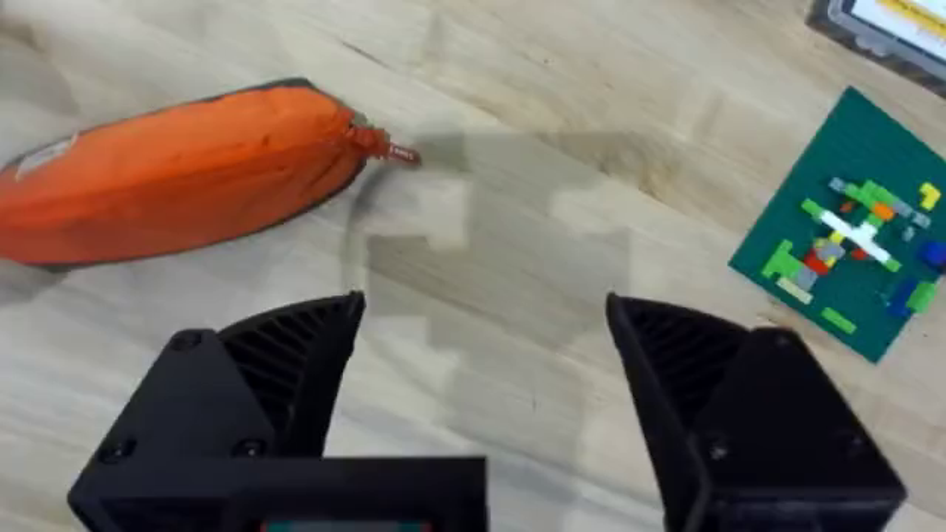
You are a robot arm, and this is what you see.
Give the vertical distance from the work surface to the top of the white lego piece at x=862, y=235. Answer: 2.4 cm
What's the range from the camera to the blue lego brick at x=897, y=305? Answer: 43.0 cm
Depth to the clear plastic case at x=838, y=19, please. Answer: 36.8 cm
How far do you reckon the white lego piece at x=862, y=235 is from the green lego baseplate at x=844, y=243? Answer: 1.5 cm
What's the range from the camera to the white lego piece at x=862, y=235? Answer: 40.2 cm
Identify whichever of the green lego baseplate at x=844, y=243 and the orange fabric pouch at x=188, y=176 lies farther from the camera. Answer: the green lego baseplate
